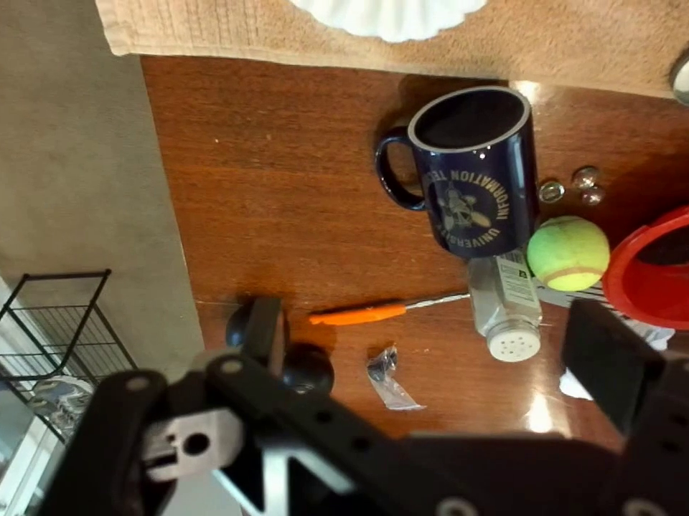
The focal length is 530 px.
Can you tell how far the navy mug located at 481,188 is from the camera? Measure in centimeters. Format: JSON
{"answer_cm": 35.0}
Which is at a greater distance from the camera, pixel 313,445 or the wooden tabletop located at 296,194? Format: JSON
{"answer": "wooden tabletop located at 296,194"}
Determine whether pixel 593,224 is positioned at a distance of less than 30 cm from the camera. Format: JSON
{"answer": false}
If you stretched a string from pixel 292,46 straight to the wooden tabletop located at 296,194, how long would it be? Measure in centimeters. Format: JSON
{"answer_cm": 13.2}
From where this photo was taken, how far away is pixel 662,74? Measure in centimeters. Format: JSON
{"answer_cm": 37.0}
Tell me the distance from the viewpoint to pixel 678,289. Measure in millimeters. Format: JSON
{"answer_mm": 494}
